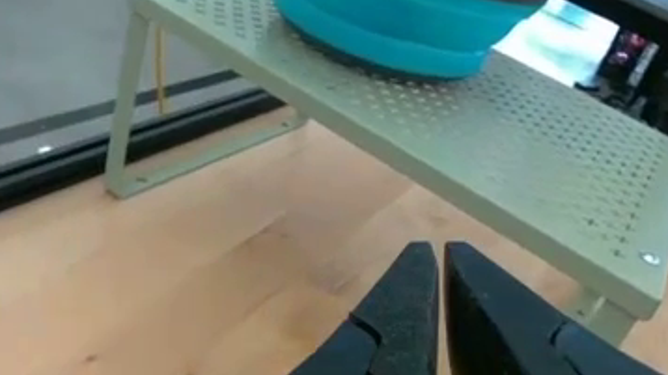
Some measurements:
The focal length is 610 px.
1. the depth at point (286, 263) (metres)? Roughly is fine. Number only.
0.42
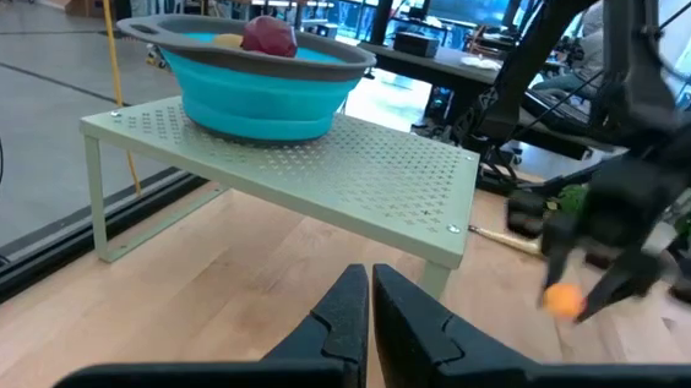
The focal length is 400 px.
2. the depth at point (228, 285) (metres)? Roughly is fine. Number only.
0.39
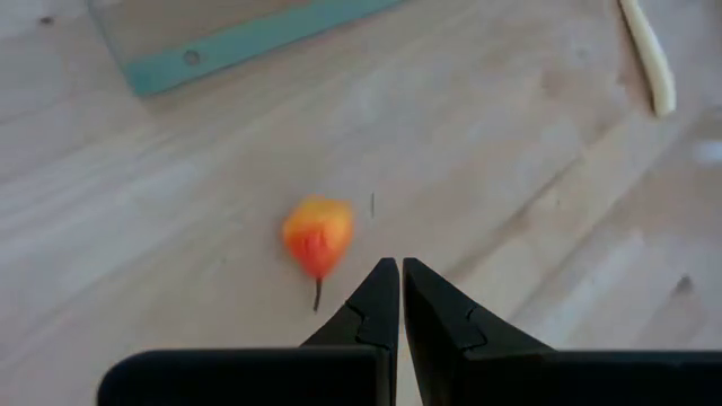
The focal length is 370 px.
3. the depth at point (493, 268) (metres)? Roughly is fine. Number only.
0.22
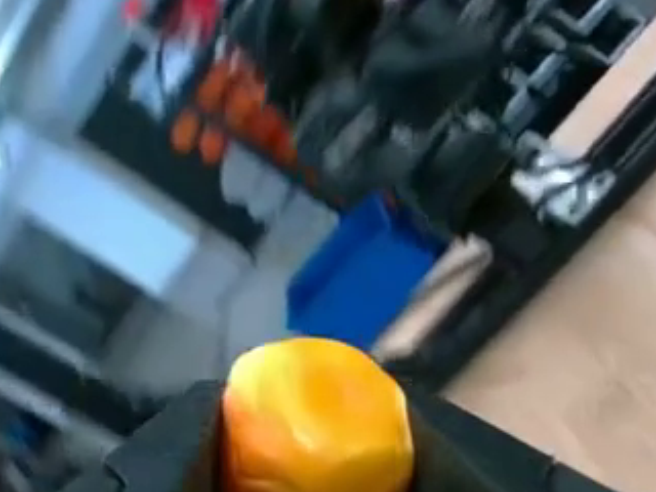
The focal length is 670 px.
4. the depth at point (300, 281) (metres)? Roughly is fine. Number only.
2.56
